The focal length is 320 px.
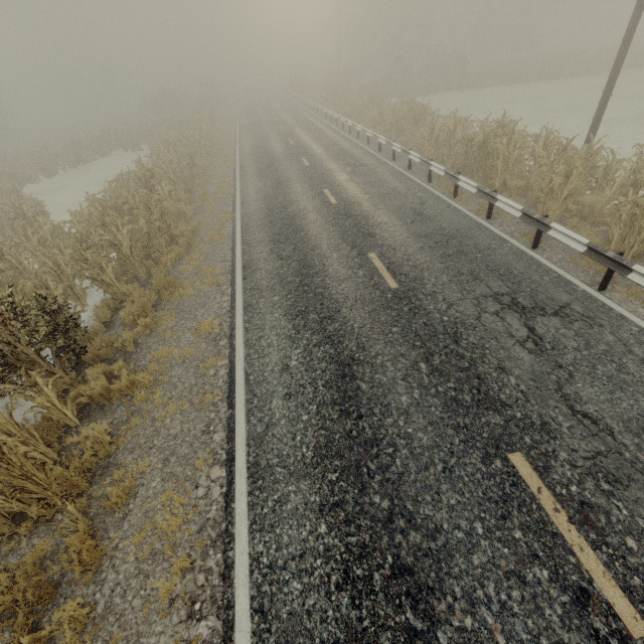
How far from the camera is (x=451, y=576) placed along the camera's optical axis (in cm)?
336

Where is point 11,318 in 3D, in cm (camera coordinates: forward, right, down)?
(594, -572, -6)

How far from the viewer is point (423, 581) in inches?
133

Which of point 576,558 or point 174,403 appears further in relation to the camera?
point 174,403

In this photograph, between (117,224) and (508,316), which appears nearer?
(508,316)

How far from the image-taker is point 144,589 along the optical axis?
152 inches

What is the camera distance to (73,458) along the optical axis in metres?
4.87

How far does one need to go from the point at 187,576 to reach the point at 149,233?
984 centimetres

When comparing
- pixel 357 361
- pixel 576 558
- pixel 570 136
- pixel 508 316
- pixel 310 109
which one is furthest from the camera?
pixel 310 109

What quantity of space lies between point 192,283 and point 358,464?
278 inches

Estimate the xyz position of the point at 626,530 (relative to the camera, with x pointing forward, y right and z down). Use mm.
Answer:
(3449, 3261, 2237)

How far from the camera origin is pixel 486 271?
293 inches

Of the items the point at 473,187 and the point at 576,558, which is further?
the point at 473,187

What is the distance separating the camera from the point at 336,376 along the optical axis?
563 centimetres

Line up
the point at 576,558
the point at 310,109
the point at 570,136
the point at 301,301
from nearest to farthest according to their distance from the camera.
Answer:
the point at 576,558 → the point at 301,301 → the point at 570,136 → the point at 310,109

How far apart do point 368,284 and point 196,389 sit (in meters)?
4.37

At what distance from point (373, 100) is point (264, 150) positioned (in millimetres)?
10742

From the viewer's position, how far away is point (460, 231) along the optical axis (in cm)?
909

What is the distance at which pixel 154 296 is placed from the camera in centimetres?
852

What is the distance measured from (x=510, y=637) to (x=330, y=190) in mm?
12973

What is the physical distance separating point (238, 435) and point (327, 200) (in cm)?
959

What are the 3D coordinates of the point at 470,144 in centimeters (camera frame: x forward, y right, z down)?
(1179, 543, -650)
